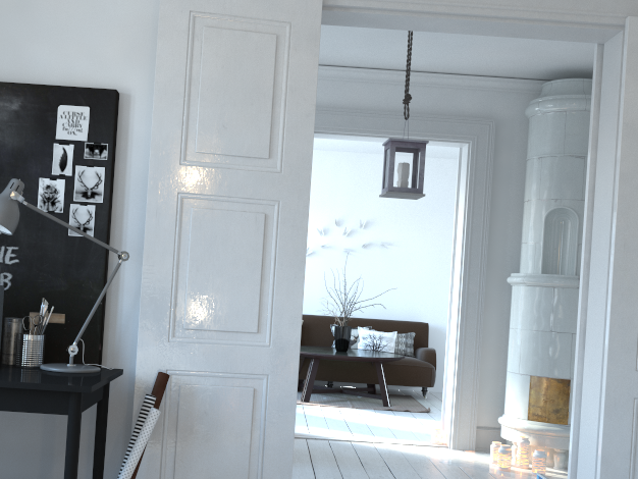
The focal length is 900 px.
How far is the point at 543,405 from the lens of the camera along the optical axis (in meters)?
6.30

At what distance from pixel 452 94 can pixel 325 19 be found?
10.2ft

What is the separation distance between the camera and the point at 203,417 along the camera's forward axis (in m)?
3.63

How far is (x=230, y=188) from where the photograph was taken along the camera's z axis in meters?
3.69

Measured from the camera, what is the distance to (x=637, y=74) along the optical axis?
384 centimetres

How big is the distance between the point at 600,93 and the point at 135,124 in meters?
2.10

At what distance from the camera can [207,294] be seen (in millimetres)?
3651

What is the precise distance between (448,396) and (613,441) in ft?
10.6

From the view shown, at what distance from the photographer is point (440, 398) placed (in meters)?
10.2

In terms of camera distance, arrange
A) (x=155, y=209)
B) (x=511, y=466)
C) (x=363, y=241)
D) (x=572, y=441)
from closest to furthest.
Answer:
(x=155, y=209) < (x=572, y=441) < (x=511, y=466) < (x=363, y=241)

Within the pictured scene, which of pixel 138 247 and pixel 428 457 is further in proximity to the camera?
pixel 428 457

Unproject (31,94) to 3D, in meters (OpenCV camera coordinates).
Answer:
(-1.20, -0.60, 3.74)

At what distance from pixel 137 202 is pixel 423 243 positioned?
7.40 m

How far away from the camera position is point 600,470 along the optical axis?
3748 millimetres

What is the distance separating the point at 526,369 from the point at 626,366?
2655 millimetres

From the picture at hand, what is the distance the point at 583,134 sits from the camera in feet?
21.1

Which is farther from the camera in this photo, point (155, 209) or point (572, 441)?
point (572, 441)

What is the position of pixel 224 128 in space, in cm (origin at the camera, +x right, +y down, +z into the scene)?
(-39, -45, 369)

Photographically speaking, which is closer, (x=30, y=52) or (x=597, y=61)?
(x=30, y=52)

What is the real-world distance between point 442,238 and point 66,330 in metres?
7.68

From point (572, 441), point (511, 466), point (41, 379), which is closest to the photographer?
point (41, 379)

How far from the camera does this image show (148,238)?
3611 millimetres

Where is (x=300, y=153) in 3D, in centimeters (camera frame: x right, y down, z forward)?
(-8, -35, 376)
